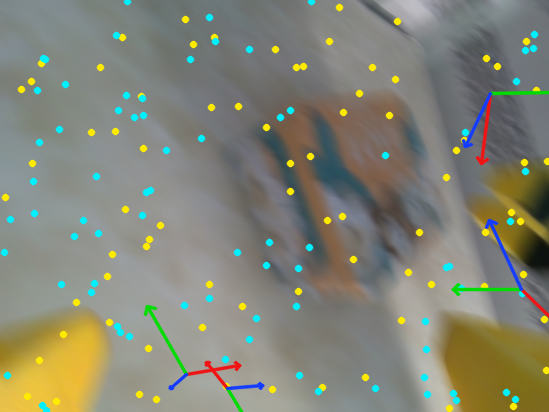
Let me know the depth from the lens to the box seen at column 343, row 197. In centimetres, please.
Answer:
~21.5 centimeters.
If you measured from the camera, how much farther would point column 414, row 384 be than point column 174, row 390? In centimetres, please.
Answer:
~15.4 centimeters.
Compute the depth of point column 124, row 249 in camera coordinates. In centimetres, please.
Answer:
~19.0 centimeters.
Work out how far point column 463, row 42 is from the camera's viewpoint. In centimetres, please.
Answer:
~61.5 centimeters.
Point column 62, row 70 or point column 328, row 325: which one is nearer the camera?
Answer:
Point column 62, row 70.
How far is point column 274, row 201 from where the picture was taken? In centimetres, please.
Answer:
~23.4 centimeters.
